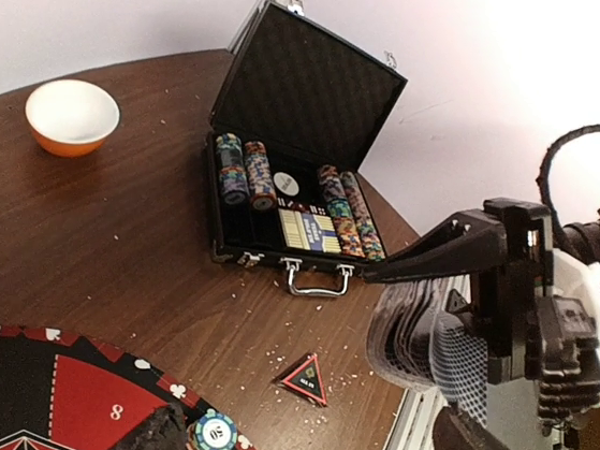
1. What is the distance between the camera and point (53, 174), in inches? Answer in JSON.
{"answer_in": 13.9}
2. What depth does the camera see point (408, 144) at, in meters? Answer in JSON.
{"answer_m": 0.743}
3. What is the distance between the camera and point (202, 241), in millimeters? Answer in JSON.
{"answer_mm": 431}
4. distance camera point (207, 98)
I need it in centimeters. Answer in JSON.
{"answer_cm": 61.0}
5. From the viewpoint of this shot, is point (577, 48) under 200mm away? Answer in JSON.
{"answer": false}
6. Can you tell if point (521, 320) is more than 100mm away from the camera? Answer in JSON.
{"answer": true}
